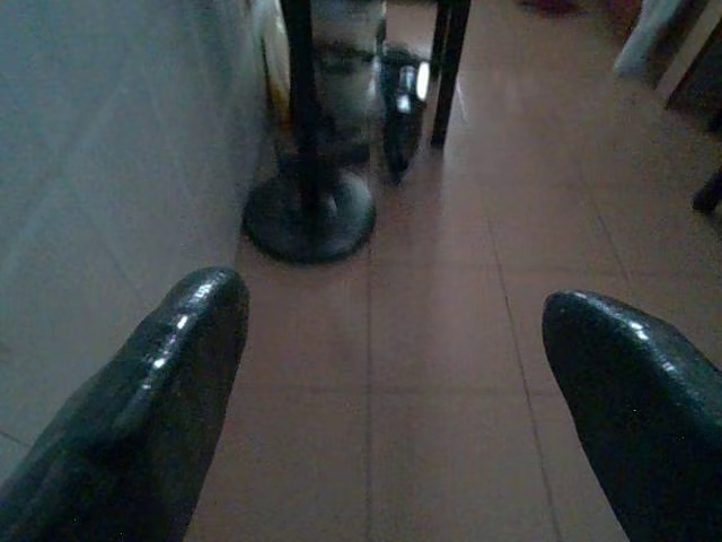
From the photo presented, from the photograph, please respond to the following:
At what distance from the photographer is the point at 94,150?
40.7 cm

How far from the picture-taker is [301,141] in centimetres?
87.8

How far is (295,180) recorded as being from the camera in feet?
3.490

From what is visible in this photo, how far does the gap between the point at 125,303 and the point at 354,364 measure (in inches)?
17.81

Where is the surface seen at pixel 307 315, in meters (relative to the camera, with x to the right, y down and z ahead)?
(-0.110, 0.084, 0.889)

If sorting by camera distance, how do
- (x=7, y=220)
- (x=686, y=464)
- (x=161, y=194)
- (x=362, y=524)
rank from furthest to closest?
(x=362, y=524)
(x=161, y=194)
(x=7, y=220)
(x=686, y=464)

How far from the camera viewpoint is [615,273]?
3.182 ft

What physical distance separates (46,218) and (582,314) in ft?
1.272

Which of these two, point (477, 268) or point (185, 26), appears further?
point (477, 268)

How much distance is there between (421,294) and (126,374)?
87.8 cm

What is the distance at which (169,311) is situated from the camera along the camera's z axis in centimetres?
7.6

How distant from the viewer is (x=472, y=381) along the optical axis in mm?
829

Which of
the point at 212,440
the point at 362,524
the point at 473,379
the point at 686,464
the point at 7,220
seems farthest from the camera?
the point at 473,379

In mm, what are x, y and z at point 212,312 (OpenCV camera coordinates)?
(-26, 7, 80)

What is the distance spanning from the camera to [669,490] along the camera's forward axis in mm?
64

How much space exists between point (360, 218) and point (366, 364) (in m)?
0.326

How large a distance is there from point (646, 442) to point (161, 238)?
0.571 metres

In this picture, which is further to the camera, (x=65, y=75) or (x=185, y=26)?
(x=185, y=26)

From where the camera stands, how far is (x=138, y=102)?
48.1 cm

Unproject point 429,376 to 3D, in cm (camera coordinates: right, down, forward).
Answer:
(11.7, 18.9, 83.3)

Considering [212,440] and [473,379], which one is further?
[473,379]

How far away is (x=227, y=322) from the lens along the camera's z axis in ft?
0.288

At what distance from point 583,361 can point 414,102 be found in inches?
39.59
